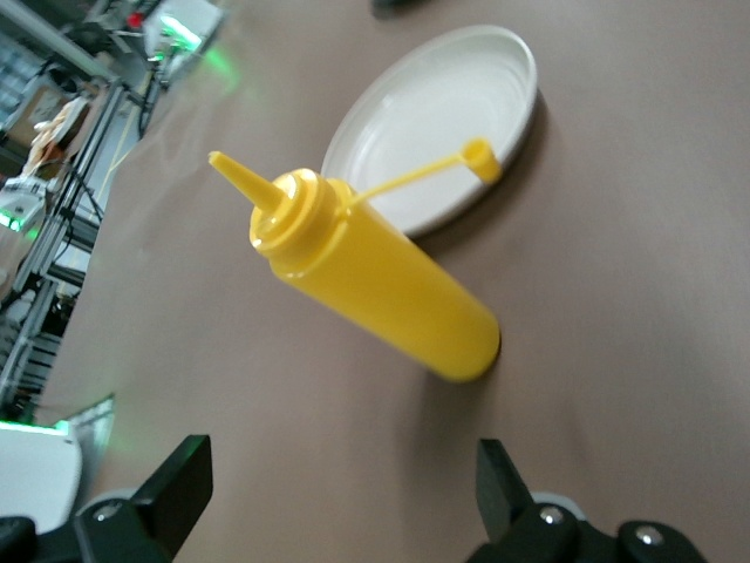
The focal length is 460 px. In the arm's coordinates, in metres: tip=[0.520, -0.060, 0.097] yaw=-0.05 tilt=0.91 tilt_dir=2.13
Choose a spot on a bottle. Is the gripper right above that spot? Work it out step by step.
Bottle: at (324, 239)
Going straight down, the gripper lands at: (475, 486)
Offset right in the image ≈ 0.011 m, after correcting for the viewing angle (in raw pixels, the point is left of the landing spot)
Offset up in the image ≈ 0.071 m
Image right, in the arm's axes = (cos(yaw), sin(yaw)) = (cos(-0.05), sin(-0.05)) = (0.999, -0.050)
Image up, in the arm's axes = (-sin(yaw), cos(yaw)) = (0.050, 0.999)
Move = offset right × image right + offset up × image up = 0.011 × (0.999, -0.050) + 0.071 × (0.050, 0.999) = (0.015, 0.070) m
New position = tip + move = (0.520, -0.060) + (0.015, 0.070) = (0.535, 0.010) m
Length of the move = √(0.015² + 0.070²) = 0.072 m
Lined up (within 0.02 m)? 0.072 ≥ 0.02, so no
